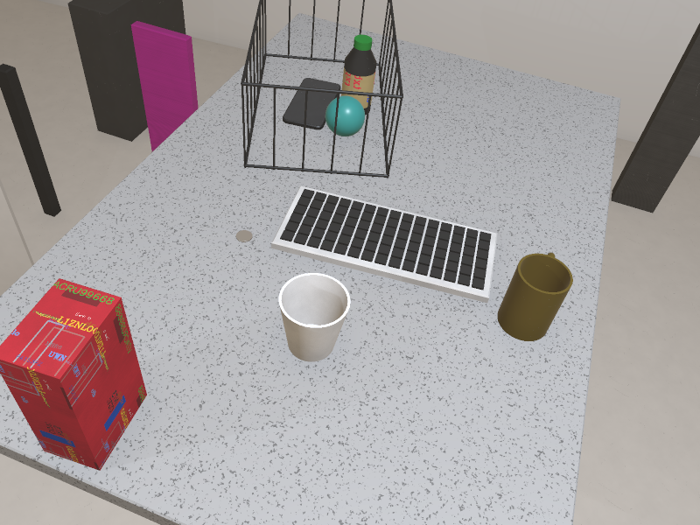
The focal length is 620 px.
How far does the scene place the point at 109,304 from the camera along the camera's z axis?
0.549 meters

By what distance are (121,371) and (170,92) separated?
1705mm

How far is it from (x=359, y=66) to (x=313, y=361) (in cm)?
53.9

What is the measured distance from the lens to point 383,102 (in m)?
1.112

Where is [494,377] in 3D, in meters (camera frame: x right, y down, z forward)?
(0.173, 0.138, 0.737)

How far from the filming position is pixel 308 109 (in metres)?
1.079

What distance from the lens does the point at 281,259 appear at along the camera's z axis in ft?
2.746

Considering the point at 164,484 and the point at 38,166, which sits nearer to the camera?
the point at 164,484

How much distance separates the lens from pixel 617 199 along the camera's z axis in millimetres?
2495

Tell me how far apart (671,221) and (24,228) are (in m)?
2.418

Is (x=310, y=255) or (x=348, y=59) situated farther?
(x=348, y=59)

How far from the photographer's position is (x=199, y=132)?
101.7 centimetres

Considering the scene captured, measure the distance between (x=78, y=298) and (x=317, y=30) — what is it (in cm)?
93.6

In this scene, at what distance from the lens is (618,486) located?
5.428 ft

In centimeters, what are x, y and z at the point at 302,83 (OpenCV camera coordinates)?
(-8.8, -33.0, 113.7)

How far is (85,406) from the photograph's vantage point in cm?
54.8

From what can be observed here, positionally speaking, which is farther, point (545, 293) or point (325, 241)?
point (325, 241)
